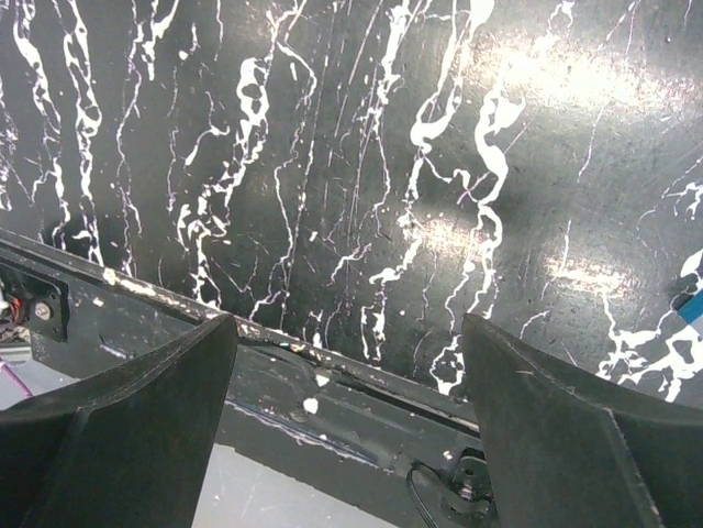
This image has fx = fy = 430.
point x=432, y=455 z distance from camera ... 0.347m
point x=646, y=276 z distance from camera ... 0.256m
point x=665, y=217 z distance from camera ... 0.244m
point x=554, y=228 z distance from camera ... 0.266m
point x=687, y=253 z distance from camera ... 0.246m
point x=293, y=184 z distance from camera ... 0.316m
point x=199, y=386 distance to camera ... 0.115m
